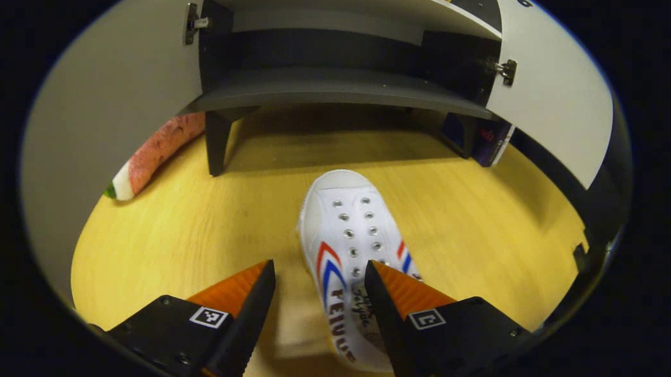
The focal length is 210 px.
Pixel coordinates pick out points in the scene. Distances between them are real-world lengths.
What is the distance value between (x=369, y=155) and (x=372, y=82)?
0.433 ft

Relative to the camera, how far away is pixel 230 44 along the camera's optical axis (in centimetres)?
27.7

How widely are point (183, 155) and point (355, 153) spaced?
0.980ft

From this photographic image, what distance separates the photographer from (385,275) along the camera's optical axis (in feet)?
0.421

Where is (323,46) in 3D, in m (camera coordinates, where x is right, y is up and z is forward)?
(-0.019, 0.341, 0.336)

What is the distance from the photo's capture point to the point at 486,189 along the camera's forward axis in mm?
294

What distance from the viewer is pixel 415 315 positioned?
0.242ft

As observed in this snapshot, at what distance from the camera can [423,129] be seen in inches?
16.89

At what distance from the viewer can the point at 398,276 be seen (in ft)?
0.414

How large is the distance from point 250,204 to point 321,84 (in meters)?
0.188

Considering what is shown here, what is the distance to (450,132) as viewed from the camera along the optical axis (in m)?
0.398

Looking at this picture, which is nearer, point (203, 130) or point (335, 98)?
point (335, 98)

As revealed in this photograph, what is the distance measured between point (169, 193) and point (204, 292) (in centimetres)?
20.9

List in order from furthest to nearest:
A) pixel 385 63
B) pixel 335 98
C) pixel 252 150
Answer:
pixel 385 63 > pixel 252 150 > pixel 335 98

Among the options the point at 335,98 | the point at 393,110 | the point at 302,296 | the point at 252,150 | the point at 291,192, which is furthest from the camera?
the point at 393,110

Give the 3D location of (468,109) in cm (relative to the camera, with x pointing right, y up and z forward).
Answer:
(20.3, 13.1, 24.0)

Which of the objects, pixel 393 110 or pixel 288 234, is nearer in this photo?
pixel 288 234

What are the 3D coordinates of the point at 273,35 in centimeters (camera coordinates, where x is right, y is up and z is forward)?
(-12.1, 35.6, 29.1)

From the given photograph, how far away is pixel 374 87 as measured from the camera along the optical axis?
0.771ft

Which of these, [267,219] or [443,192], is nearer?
[267,219]

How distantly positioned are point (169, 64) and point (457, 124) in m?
0.486

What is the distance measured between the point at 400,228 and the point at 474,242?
0.109 metres

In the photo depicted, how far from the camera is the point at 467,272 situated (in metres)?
0.181
